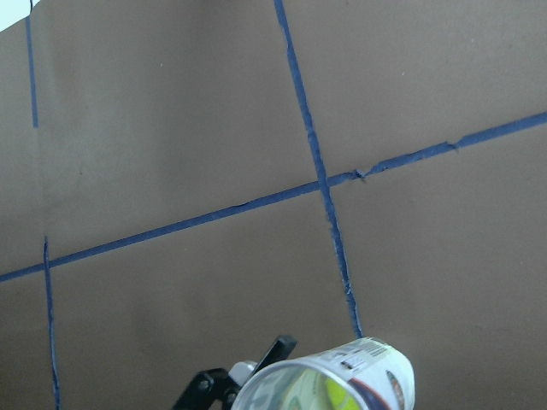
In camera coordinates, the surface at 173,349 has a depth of forty-six centimetres.
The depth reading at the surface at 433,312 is thirty-six centimetres.
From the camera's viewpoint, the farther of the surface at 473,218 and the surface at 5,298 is the surface at 5,298.
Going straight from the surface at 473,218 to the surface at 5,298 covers sixty-two centimetres.
